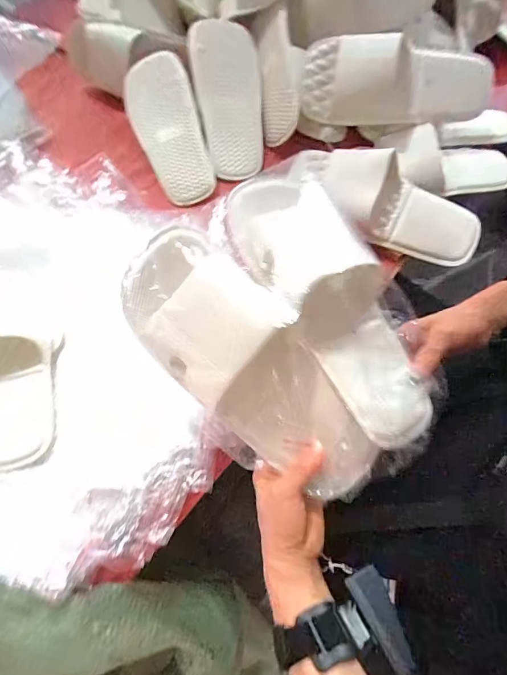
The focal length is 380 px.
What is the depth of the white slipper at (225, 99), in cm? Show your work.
Opposite edges: (215, 18), (245, 179)
Actual size across the view ≈ 25.3 cm
Size in the image = sqrt((245 - 215)^2 + (179 - 18)^2) = 164 px
Depth = focal length * actual size / size in the image = 380 * 25.3 / 164 = 58.6 cm
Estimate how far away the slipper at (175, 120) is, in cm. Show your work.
Opposite edges: (145, 57), (190, 206)
Actual size across the view ≈ 23.0 cm
Size in the image = sqrt((190 - 145)^2 + (206 - 57)^2) = 156 px
Depth = focal length * actual size / size in the image = 380 * 23.0 / 156 = 56.0 cm
